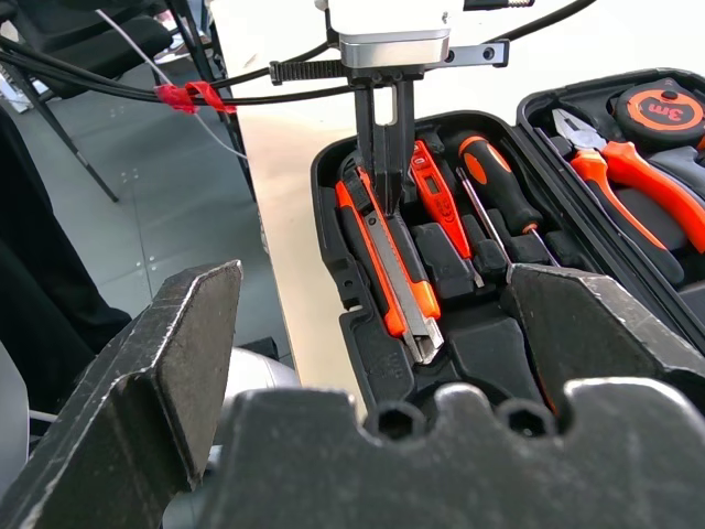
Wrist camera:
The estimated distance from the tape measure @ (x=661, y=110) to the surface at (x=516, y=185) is 12.0 centimetres.
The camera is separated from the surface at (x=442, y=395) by 5.3 centimetres.
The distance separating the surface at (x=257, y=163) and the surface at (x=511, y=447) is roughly 30.9 centimetres.
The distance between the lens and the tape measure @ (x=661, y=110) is 28.8 centimetres.
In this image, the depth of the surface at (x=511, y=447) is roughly 4.6 centimetres.
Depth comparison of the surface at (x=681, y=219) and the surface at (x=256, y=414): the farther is the surface at (x=681, y=219).
